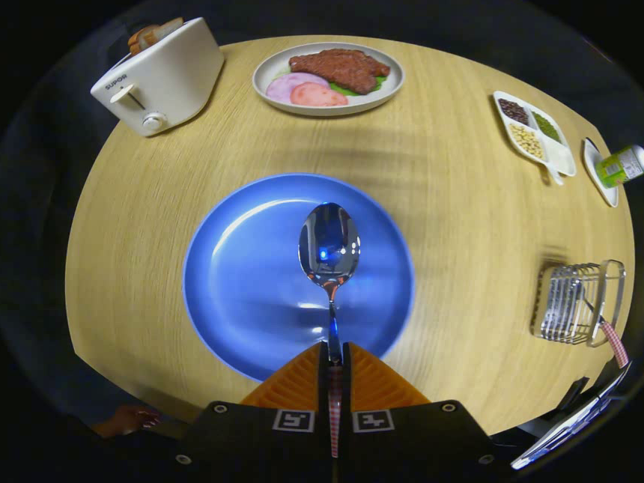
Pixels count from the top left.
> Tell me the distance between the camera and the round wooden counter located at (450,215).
0.226 meters
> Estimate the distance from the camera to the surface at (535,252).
0.208 meters
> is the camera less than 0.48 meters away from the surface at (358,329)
yes
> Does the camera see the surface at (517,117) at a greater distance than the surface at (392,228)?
yes
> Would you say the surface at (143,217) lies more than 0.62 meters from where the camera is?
no
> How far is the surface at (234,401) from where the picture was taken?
0.207 meters
